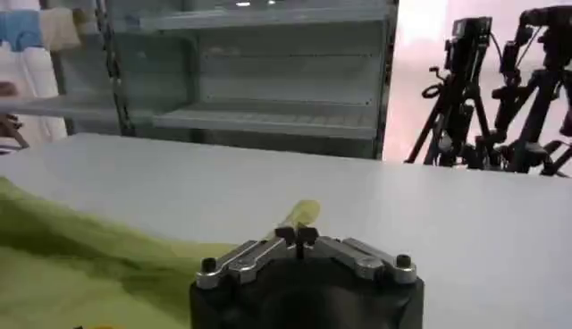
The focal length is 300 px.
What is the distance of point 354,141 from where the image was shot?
1332 mm

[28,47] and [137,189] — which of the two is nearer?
[137,189]

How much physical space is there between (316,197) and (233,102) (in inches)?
43.99

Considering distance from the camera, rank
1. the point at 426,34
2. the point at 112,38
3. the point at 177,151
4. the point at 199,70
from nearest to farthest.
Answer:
the point at 177,151, the point at 112,38, the point at 426,34, the point at 199,70

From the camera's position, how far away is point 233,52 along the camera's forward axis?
4.533 ft

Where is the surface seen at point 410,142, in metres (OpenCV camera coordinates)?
(0.542, -0.124, 1.322)

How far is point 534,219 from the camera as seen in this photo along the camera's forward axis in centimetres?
36.6

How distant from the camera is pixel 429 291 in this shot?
10.35 inches

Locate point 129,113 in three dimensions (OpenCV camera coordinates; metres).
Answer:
(-0.618, -0.220, 1.134)

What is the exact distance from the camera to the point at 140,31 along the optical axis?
1129 mm

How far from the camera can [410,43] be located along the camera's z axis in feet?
3.938

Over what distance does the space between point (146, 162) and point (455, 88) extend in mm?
946

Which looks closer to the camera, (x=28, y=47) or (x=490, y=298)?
(x=490, y=298)

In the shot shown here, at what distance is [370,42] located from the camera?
1.197 meters

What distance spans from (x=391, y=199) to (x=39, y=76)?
2593mm

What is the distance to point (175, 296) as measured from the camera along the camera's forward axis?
244 mm

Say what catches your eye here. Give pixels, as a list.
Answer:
- yellow-green scrap (299, 215)

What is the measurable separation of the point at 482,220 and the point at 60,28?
157.0 centimetres
